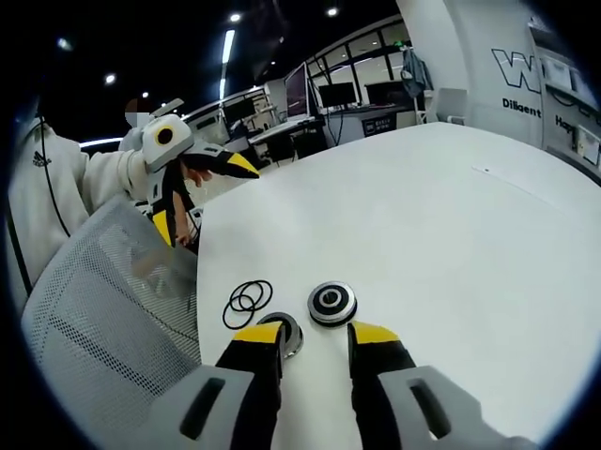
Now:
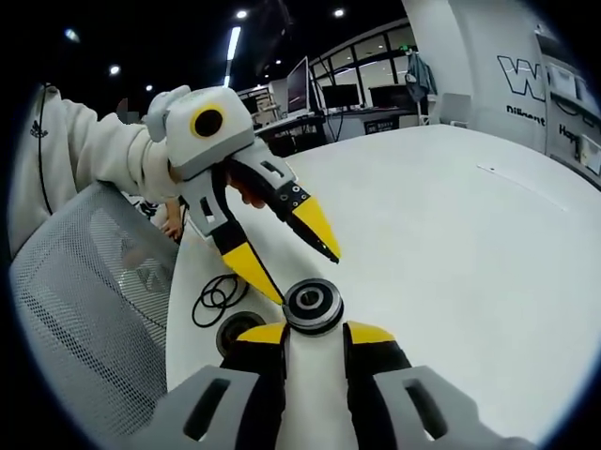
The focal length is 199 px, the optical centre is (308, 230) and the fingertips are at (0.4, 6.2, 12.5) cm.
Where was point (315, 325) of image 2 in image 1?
[336, 319]
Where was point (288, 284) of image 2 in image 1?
[309, 287]
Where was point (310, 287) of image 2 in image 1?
[330, 288]
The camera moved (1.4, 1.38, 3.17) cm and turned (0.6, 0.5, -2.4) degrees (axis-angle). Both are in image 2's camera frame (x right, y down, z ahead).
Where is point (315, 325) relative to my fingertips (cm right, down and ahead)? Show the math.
Match in image 1: (336, 319)
Lens distortion: too large to triangulate
Depth by eye ~ 11.8 cm
Right of the camera ~ 0.5 cm
Down from the camera ~ 6.2 cm
Offset = (right, down, depth) - fingertips = (0.5, 6.2, 11.8) - (0.4, 6.2, 12.5) = (0.1, 0.0, -0.7) cm
Between the fingers? yes
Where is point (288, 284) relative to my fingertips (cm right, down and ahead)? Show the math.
Match in image 1: (309, 287)
Lens distortion: small
Corrected for the turn = (309, 287) rotated by (-0.6, -0.5, 2.4) degrees = (305, 289)
Shift in x = 305 - 288 = 17 px
Pixels from centre = 305 - 308 = -3 px
Depth = (focal length * move right - pixels from centre * move ahead) / shift = (199 * 1.4 - (-3) * 3.17) / 17 = (278.6 - (-9.51)) / 17 = 288.11 / 17 = 16.9 cm
Right of the camera ~ -1.7 cm
Down from the camera ~ 4.8 cm
Offset = (right, down, depth) - fingertips = (-1.7, 4.8, 16.9) - (0.4, 6.2, 12.5) = (-2.1, -1.4, 4.4) cm
Between the fingers? no
